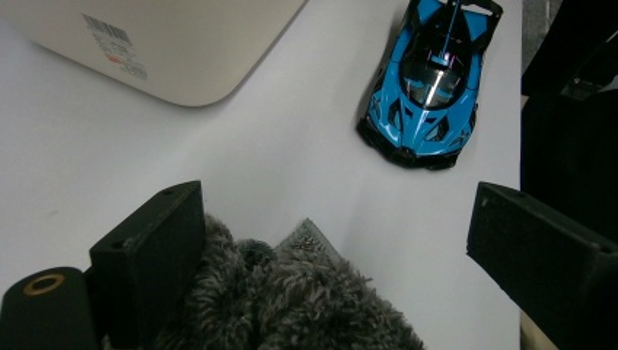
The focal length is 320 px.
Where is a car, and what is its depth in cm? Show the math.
Position in the image: (430, 80)
Edge pixels: (386, 60), (477, 94)
Size in the image = sqrt((477 - 386)**2 + (94 - 60)**2) = 97 px
Actual size ~ 6.5 cm
Depth = focal length * actual size / size in the image = 320 * 6.5 / 97 = 21.4 cm
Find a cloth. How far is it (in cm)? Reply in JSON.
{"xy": [292, 299], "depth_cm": 8.9}
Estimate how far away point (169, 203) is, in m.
0.078
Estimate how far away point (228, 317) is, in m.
0.088
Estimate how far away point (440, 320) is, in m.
0.165
